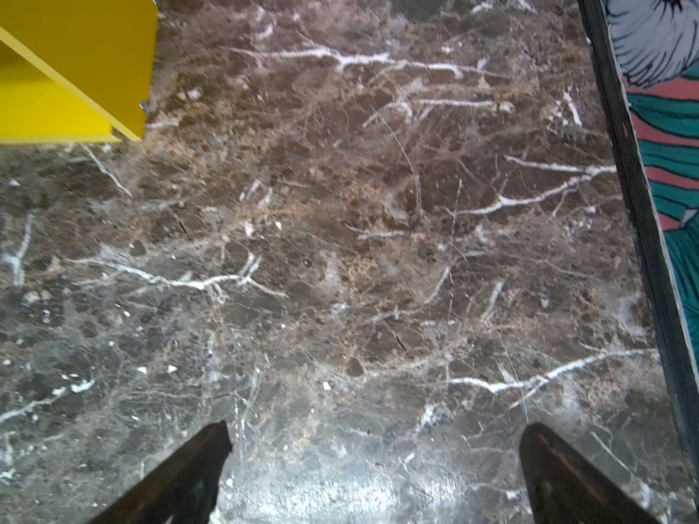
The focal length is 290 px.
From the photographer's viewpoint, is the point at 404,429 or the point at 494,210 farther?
the point at 494,210

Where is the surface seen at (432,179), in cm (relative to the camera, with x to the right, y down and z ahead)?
(9.0, -8.2, 30.9)

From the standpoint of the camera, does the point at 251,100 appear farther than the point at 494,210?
Yes

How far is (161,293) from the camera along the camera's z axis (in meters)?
0.304

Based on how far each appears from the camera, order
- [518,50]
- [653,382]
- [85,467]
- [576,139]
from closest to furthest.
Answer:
[653,382], [85,467], [576,139], [518,50]

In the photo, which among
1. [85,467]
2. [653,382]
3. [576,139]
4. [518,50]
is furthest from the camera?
[518,50]

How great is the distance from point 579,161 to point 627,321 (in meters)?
0.160

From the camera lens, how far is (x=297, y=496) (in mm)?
261

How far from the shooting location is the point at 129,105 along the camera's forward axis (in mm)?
325

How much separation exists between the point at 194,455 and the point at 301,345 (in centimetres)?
20.7

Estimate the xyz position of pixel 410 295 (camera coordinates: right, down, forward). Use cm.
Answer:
(6.1, 3.1, 28.8)

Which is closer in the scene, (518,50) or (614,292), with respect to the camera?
(614,292)

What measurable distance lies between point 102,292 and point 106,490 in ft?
0.549

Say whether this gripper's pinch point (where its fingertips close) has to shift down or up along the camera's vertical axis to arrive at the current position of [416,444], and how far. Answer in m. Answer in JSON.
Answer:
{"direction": "down", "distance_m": 0.103}

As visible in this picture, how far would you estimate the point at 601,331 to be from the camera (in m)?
0.265

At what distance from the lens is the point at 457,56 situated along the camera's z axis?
334mm

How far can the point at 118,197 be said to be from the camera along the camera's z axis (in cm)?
33.1

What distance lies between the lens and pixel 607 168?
0.294m

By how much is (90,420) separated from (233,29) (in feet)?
1.342

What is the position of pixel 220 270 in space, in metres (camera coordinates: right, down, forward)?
(-0.127, 0.008, 0.304)

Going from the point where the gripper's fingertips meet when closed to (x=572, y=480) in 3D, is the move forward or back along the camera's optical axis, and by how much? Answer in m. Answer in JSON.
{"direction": "back", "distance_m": 0.028}

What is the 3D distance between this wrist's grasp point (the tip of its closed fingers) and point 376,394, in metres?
0.191

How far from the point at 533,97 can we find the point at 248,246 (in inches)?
13.60

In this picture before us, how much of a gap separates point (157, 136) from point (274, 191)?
0.145m

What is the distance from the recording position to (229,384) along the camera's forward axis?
28.1 centimetres

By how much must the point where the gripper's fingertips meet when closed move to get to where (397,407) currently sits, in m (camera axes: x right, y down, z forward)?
(0.037, 0.074, 0.176)

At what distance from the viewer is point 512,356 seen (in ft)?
0.881
